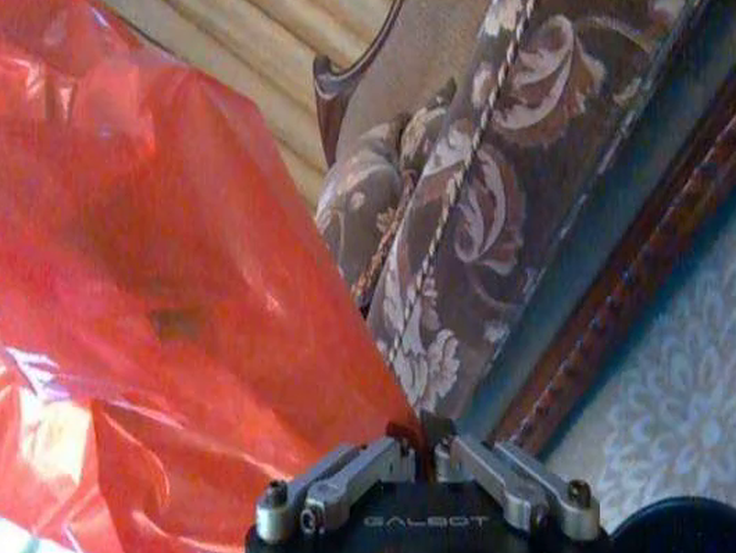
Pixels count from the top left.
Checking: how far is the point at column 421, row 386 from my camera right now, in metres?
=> Estimated at 0.783 m.
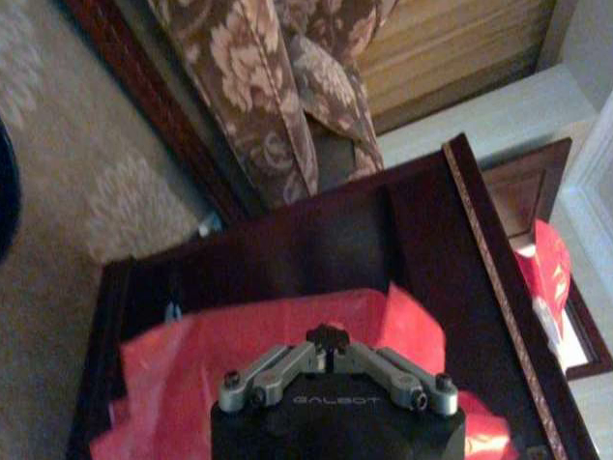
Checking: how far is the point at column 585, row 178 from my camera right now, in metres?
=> Estimated at 2.804 m.
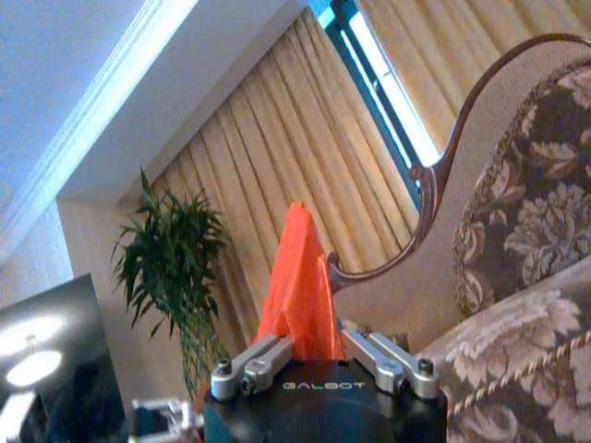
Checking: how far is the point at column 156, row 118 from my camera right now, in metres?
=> Estimated at 2.526 m.
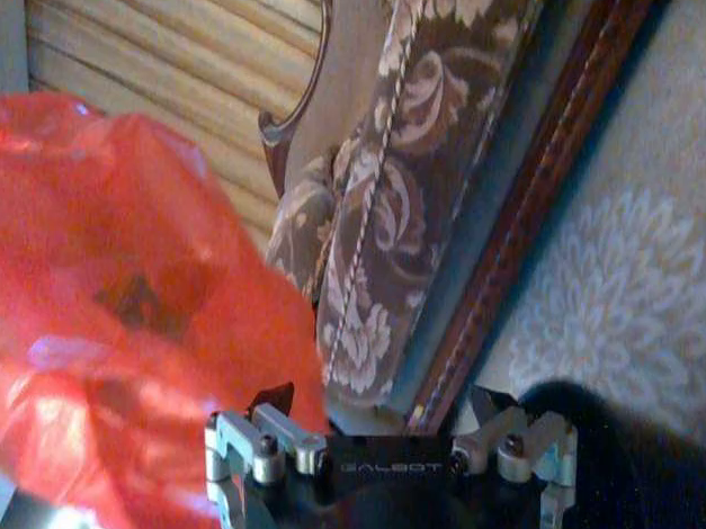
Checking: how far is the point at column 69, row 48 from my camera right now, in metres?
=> Estimated at 2.238 m.
